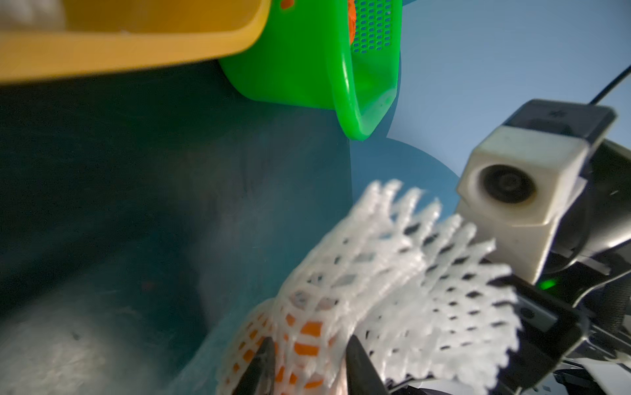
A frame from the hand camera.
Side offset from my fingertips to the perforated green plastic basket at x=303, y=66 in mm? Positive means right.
-4
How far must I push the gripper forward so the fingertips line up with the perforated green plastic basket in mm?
66
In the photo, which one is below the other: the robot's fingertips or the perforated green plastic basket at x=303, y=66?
the robot's fingertips
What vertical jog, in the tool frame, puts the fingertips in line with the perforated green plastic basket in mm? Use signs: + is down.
-98
